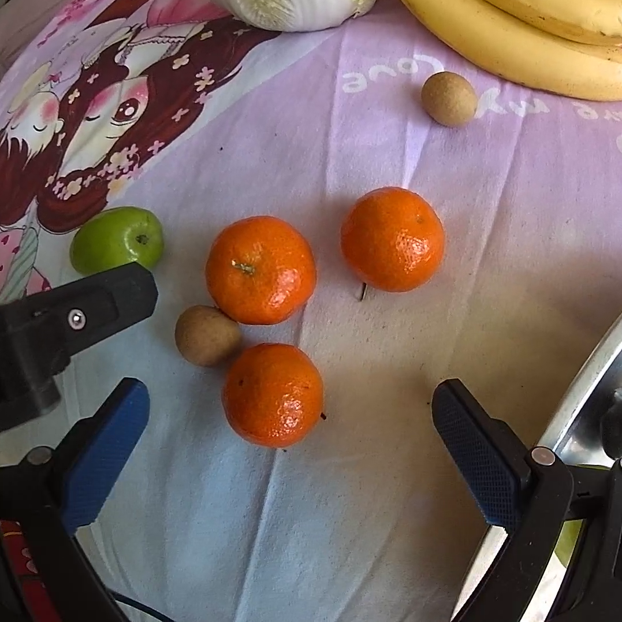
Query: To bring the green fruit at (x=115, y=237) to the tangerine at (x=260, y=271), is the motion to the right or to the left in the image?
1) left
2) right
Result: 2
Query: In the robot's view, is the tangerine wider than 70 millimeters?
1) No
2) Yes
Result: 1
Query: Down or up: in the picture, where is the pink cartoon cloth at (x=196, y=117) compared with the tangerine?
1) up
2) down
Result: 1
